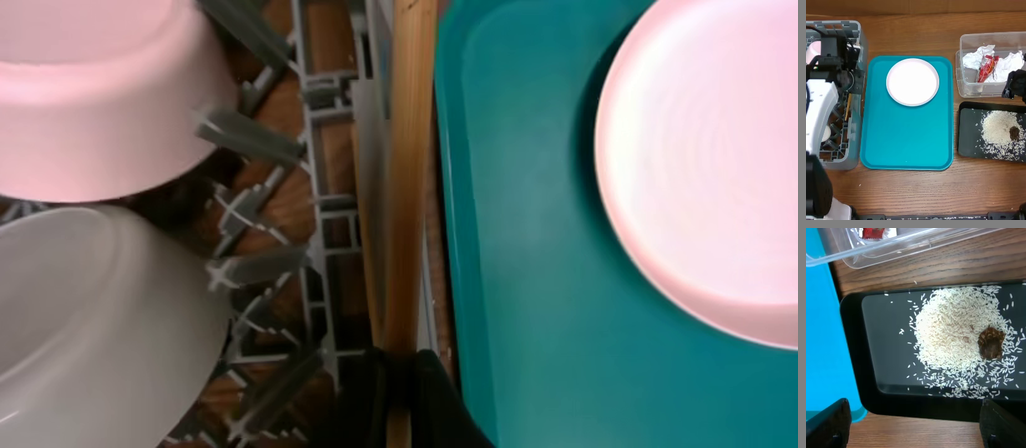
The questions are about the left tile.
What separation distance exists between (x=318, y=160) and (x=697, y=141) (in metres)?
0.191

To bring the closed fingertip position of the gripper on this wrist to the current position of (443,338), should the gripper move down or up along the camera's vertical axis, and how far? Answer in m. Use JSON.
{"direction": "down", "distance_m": 0.026}

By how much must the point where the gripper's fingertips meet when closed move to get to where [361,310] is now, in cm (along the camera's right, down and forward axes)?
(-2.0, 1.1, 11.7)

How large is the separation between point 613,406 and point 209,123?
0.231 metres

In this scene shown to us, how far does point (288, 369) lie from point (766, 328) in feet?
0.729

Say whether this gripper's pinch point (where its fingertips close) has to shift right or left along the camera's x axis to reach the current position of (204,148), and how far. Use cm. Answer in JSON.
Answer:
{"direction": "left", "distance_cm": 7.5}

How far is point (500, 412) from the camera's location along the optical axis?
0.704ft

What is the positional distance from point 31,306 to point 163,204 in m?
0.097

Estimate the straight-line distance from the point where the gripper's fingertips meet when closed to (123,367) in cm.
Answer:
9.0

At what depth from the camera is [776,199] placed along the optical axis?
0.197 m

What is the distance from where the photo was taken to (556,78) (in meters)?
0.211

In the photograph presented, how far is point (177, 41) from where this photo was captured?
141 mm

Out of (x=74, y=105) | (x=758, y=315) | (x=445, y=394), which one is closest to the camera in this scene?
(x=445, y=394)

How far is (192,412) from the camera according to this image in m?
0.232

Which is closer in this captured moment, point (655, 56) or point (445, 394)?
point (445, 394)

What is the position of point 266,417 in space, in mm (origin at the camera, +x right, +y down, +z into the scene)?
(-49, 70, 147)

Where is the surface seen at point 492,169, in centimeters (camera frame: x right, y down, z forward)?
(4.9, -2.9, 21.4)

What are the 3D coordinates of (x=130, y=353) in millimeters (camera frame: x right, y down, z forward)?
(-85, 40, 126)

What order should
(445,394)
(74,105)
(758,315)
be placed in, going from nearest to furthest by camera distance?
(445,394) < (74,105) < (758,315)

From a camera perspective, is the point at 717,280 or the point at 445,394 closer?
the point at 445,394

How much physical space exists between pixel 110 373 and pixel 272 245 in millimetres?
105

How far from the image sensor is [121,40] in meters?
0.133

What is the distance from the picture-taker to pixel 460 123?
215mm

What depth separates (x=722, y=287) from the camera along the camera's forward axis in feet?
0.644

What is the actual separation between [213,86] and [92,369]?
105 mm

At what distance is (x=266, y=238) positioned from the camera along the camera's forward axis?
0.219 meters
